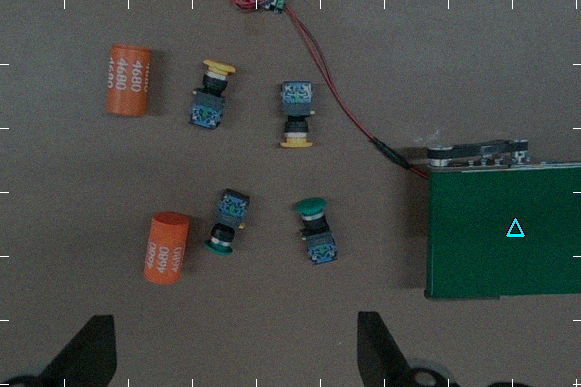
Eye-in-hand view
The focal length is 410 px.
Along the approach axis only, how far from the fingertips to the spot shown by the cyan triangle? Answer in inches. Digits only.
11.2
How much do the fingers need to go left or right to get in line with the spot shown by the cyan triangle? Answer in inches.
11.3 to the right
